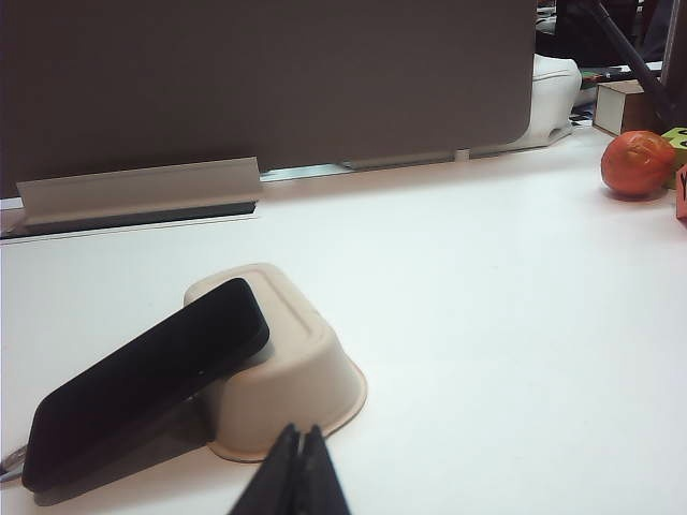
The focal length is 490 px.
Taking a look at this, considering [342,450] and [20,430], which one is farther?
[20,430]

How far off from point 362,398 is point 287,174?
1.815ft

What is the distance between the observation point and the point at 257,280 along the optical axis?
0.398 m

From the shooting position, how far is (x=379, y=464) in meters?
0.288

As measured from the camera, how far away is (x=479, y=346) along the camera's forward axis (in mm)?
373

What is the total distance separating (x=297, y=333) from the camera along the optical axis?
32.8 cm

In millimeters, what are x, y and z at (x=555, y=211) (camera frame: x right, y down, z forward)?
(243, -52, 579)

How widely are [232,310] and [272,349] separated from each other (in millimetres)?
37

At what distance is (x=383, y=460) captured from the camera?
289 millimetres

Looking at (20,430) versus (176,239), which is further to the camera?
(176,239)

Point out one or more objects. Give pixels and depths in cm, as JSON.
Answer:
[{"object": "tray", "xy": [305, 376], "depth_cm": 30.4}]

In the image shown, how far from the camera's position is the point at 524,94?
73.5 cm

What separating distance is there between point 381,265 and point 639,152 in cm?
32.8

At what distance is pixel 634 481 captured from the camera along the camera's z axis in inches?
10.24

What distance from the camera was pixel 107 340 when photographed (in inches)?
17.03

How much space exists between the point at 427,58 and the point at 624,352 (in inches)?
19.92

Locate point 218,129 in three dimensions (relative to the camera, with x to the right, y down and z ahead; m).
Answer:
(-0.198, -0.191, 0.739)

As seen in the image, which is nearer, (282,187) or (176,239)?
(176,239)
